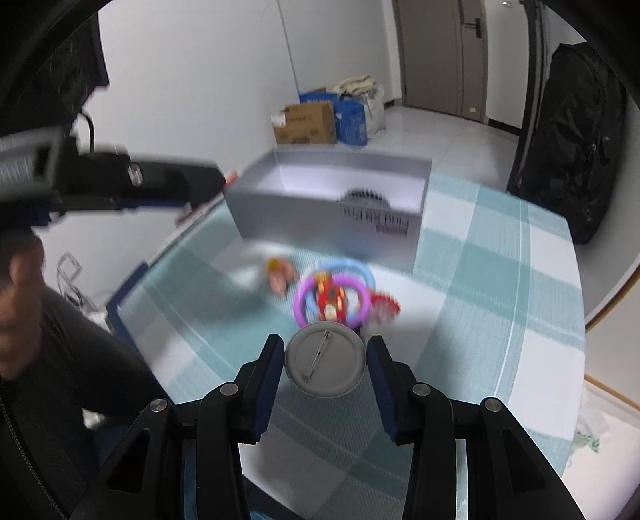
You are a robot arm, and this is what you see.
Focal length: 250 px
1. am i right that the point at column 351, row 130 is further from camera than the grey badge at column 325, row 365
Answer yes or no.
Yes.
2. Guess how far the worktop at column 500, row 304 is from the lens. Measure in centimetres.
About 16.1 cm.
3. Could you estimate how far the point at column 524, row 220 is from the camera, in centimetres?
I'd estimate 21.6 cm.
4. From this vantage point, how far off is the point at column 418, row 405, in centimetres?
Its depth is about 6.7 cm.
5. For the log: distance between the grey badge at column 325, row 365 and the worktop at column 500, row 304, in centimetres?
~14.8 cm
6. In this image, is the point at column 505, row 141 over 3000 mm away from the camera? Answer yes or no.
No.
